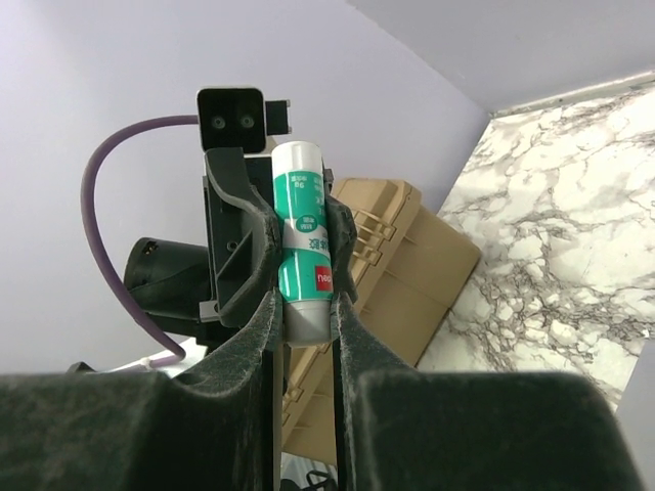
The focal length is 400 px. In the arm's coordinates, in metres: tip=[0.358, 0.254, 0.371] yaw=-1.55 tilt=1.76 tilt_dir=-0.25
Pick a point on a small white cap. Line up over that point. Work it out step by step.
Small white cap: at (305, 316)
Spot straight below the gripper: (314, 300)
Error right in the image: about 0.003 m
Error up in the image: about -0.014 m
Image right, in the arm's axes = (cos(yaw), sin(yaw)) = (cos(-1.55), sin(-1.55)) = (0.021, -1.000)
Image up, in the arm's axes = (-sin(yaw), cos(yaw)) = (1.000, 0.021)
Move = error right * image right + error up * image up = 0.003 * (0.021, -1.000) + (-0.014) * (1.000, 0.021) = (-0.014, -0.003) m
Goal = tip + move = (0.358, 0.254) + (-0.014, -0.003) = (0.344, 0.251) m
Length of the move = sqrt((-0.014)^2 + (-0.003)^2) = 0.014 m
Lined up to begin with (within 0.02 m)? 0.014 < 0.02, so yes
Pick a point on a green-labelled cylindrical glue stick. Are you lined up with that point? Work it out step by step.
Green-labelled cylindrical glue stick: at (299, 191)
Spot straight below the gripper: (314, 300)
Error right in the image: about 0.026 m (as if seen from straight overhead; perspective puts the point's pixel left of the landing spot)
Error up in the image: about 0.018 m
Image right, in the arm's axes = (cos(yaw), sin(yaw)) = (cos(-1.55), sin(-1.55)) = (0.021, -1.000)
Image up, in the arm's axes = (-sin(yaw), cos(yaw)) = (1.000, 0.021)
Move = error right * image right + error up * image up = 0.026 * (0.021, -1.000) + 0.018 * (1.000, 0.021) = (0.019, -0.026) m
Goal = tip + move = (0.358, 0.254) + (0.019, -0.026) = (0.377, 0.228) m
Length of the move = sqrt(0.019^2 + (-0.026)^2) = 0.032 m
Lined up (within 0.02 m)? 0.032 >= 0.02, so no
